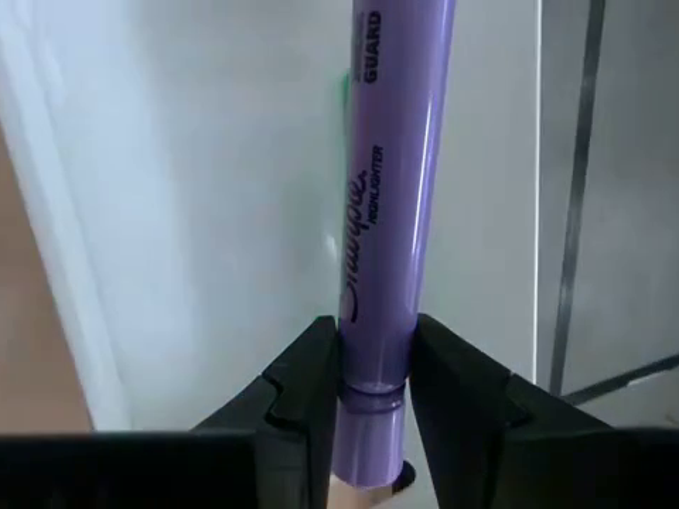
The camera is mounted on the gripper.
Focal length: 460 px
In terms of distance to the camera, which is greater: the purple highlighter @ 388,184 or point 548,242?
Point 548,242
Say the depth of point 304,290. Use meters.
0.201 meters
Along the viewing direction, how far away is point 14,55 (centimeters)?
13.8 centimeters
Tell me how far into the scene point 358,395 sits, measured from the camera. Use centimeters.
9.6 centimeters
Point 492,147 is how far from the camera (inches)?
6.1 inches
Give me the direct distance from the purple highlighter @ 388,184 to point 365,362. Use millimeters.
37 millimeters
